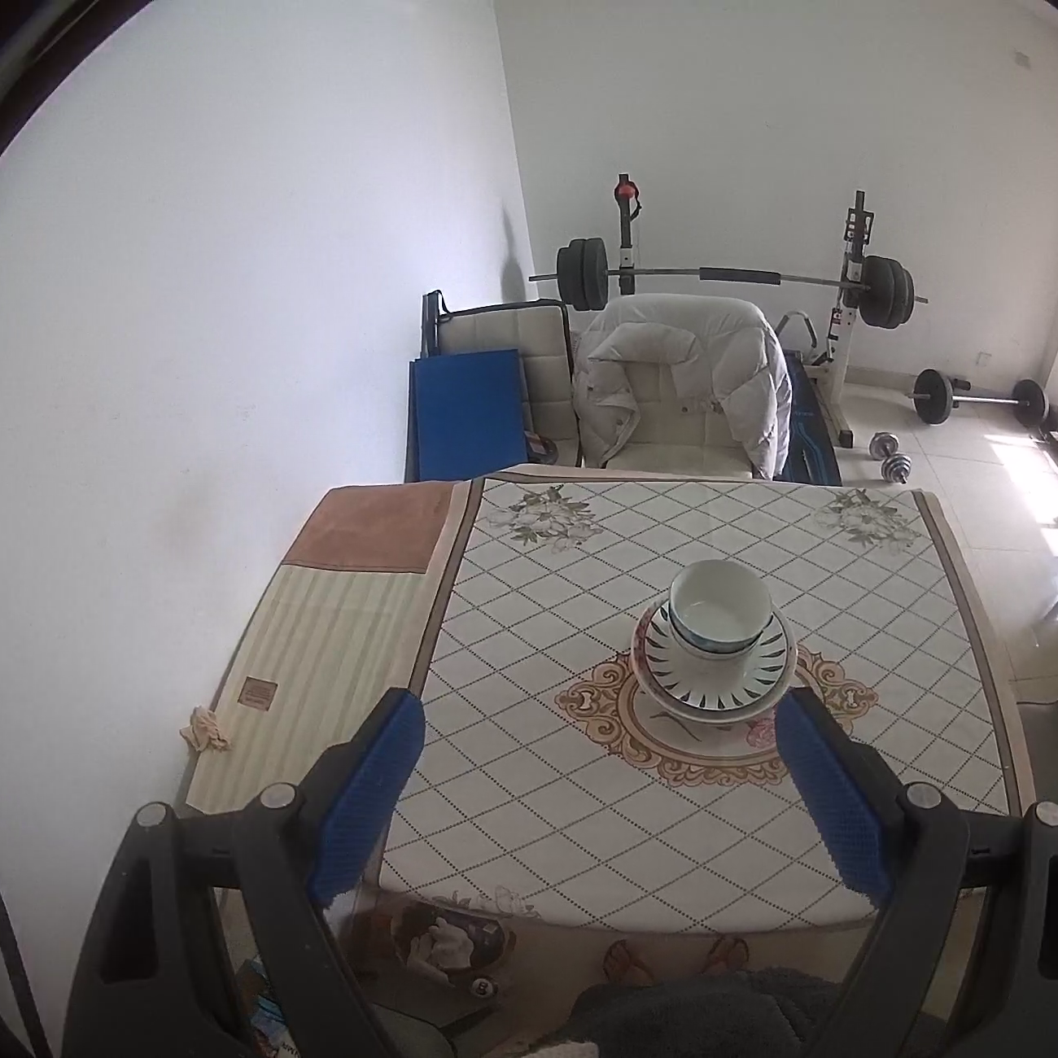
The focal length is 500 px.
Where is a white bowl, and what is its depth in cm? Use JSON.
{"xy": [722, 608], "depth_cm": 57.0}
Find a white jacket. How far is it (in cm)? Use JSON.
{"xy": [722, 351], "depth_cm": 117.2}
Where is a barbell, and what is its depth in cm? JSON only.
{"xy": [885, 299], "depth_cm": 161.0}
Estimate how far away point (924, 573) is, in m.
0.674
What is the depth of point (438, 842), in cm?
48.9
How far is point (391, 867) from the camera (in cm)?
46.6
